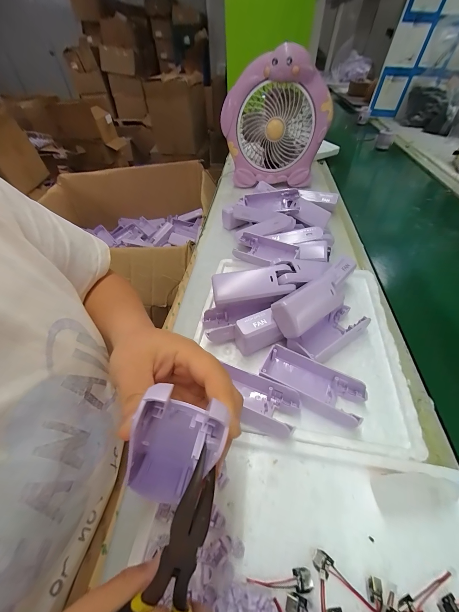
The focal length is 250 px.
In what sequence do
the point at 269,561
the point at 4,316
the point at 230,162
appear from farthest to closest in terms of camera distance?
the point at 230,162, the point at 269,561, the point at 4,316

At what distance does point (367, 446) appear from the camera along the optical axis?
23.4 centimetres

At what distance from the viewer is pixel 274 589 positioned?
6.99 inches

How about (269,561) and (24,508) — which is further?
(269,561)

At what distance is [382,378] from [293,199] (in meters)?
0.359

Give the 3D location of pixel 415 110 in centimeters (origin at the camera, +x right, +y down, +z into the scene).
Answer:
(84.0, -88.1, 111.1)

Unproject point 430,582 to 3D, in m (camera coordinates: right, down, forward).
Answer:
(0.145, 0.200, 0.178)

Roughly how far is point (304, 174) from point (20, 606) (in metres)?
0.792

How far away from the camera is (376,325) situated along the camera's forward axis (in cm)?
33.6

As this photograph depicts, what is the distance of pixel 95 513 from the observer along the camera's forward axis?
0.213m

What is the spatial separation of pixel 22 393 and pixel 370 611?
0.911ft

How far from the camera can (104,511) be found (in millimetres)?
224

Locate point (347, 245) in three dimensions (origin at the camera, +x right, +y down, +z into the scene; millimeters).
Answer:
(241, -124, 504)

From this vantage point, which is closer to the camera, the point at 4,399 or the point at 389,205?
the point at 4,399

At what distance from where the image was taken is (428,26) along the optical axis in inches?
41.96

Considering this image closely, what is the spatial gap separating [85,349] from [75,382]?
0.029 metres

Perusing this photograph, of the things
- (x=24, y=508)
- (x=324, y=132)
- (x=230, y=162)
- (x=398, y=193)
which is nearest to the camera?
(x=24, y=508)

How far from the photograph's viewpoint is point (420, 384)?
299 mm

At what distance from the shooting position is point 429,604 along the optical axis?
6.74 inches

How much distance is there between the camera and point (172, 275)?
551 millimetres

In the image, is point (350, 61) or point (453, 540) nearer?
point (453, 540)

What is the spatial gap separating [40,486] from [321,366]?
0.830 feet

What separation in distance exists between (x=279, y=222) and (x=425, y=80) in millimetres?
1362
